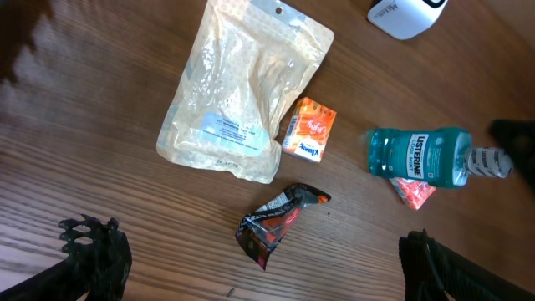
Question: Is the bottle @ <419, 156> beyond where the jaws end up after a 11 cm advance along their pointing direction? True or false?
Answer: true

Question: Check: the bottle @ <419, 156> lies to the left of the end effector? True or false?
Answer: false

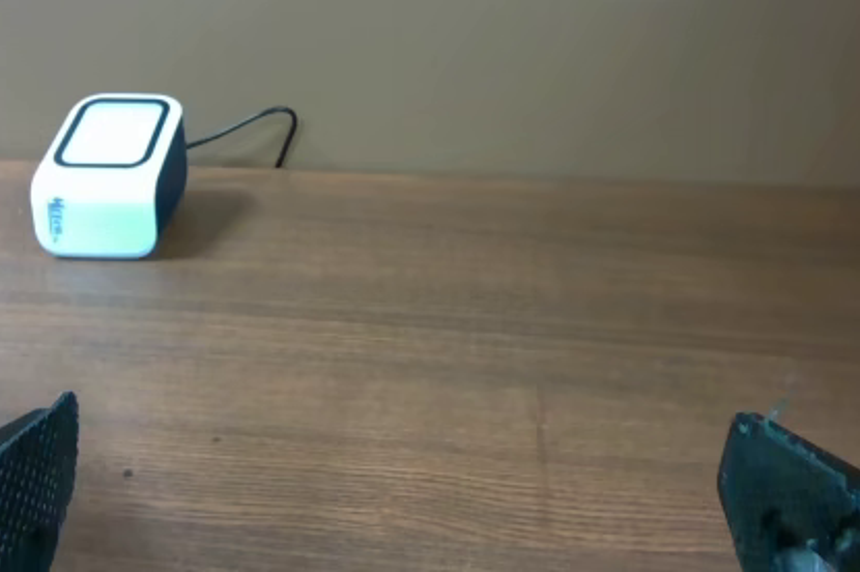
Question: Is the scanner beyond where the jaws end up after a 65 cm advance along their pointing direction? True or false?
Answer: false

Question: Check: the scanner lies to the left of the end effector? True or false?
Answer: true

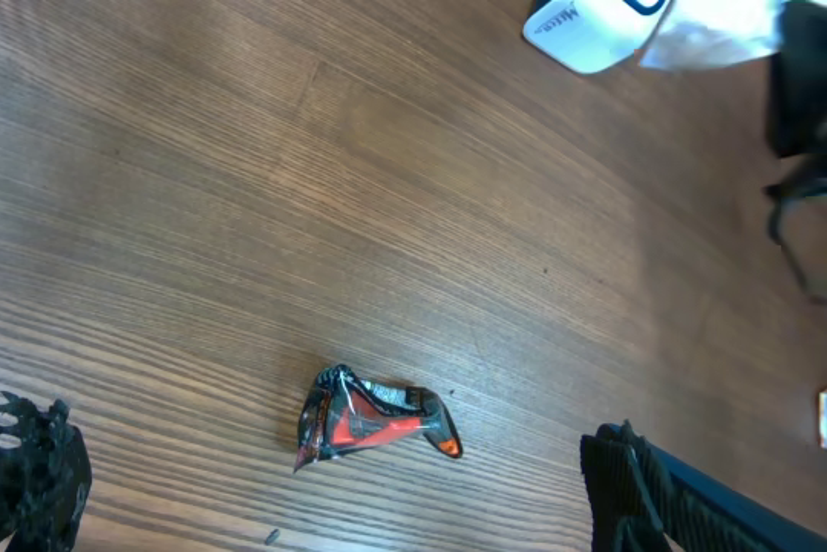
Question: Is the white packet beyond where the jaws end up after a 48 cm advance along their pointing direction? True or false?
Answer: false

Question: Check: the white packet lies to the left of the end effector? True or false?
Answer: false

